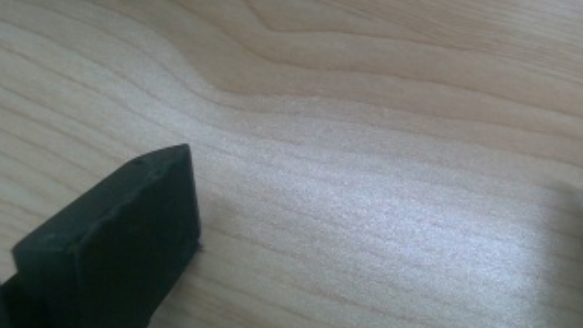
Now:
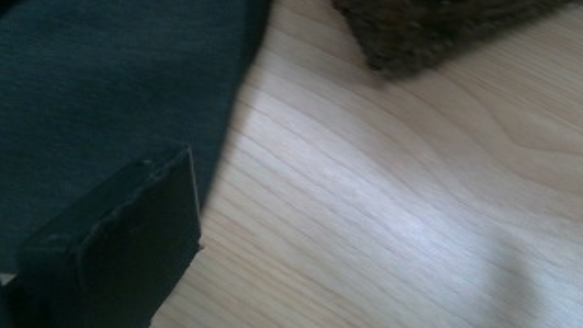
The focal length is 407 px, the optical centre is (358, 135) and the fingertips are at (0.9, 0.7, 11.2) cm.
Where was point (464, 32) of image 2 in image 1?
out of view
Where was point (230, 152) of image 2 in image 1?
out of view
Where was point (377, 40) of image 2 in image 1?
out of view
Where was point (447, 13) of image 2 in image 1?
out of view
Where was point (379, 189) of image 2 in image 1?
[109, 97]
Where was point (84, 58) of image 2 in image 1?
out of view
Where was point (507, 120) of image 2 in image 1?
[264, 8]
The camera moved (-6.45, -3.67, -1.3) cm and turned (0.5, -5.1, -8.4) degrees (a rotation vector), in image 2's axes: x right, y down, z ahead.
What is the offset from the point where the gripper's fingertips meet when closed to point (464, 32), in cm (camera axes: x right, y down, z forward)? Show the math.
Match in image 1: out of view, so can't triangulate
Estimated depth ≈ 14.2 cm
Right of the camera = (x - centre x) · depth / focal length = (464 - 358) · 14.2 / 407 = 3.7 cm
Down from the camera = (y - centre y) · depth / focal length = (32 - 135) · 14.2 / 407 = -3.6 cm
From the fingertips = (right, down, depth) - fingertips = (3.7, -3.6, 14.2) - (0.9, 0.7, 11.2) = (2.8, -4.3, 3.0) cm
Between the fingers? no
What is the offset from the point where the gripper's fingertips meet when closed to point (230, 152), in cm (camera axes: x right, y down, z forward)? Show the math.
Match in image 1: out of view, so can't triangulate
Estimated depth ≈ 14.0 cm
Right of the camera = (x - centre x) · depth / focal length = (230 - 358) · 14.0 / 407 = -4.4 cm
Down from the camera = (y - centre y) · depth / focal length = (152 - 135) · 14.0 / 407 = 0.6 cm
From the fingertips = (right, down, depth) - fingertips = (-4.4, 0.6, 14.0) - (0.9, 0.7, 11.2) = (-5.3, -0.1, 2.8) cm
Between the fingers? no
